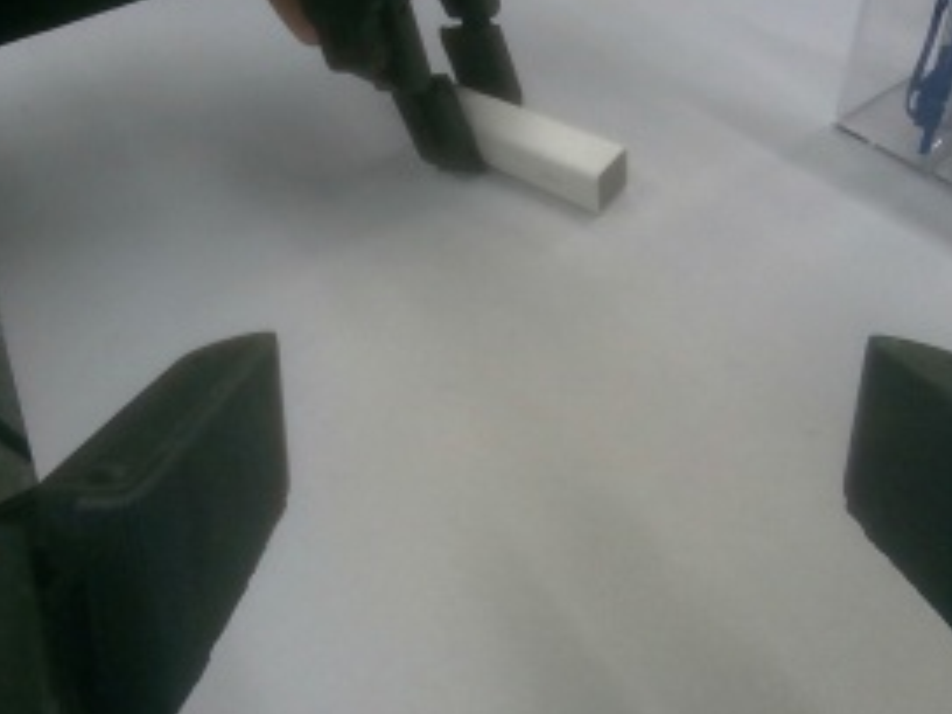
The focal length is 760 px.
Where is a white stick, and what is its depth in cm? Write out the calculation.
Position in the image: (537, 148)
Endpoints: (523, 181), (549, 120)
Size in pixels = √((549 − 523)² + (181 − 120)²) = 66 px
Real size ≈ 2.4 cm
Distance from the camera = focal length × real size / size in pixels = 760 × 2.4 / 66 = 27.6 cm
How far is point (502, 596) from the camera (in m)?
0.18
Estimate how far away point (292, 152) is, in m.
0.32
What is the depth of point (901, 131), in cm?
26.7
